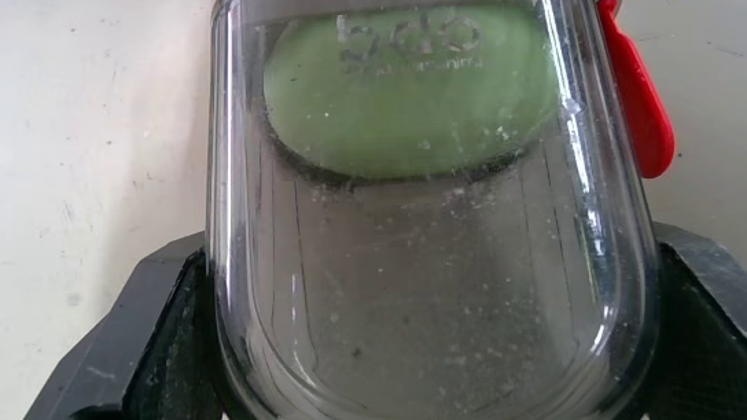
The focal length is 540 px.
Question: How long is the green soap bar seen at (398, 92)?
Answer: 4.5 cm

Question: Measure the width of the green soap bar seen at (398, 92) from the image.
Answer: 2.7 cm

Question: Report the depth value at the green soap bar seen at (398, 92).
Answer: 8.4 cm

Question: How far is the red clasp from me, looking through this camera?
Answer: 10.2 cm

Question: distance from the red clasp seen at (643, 92) to the green soap bar seen at (398, 92)?
Answer: 5.1 cm

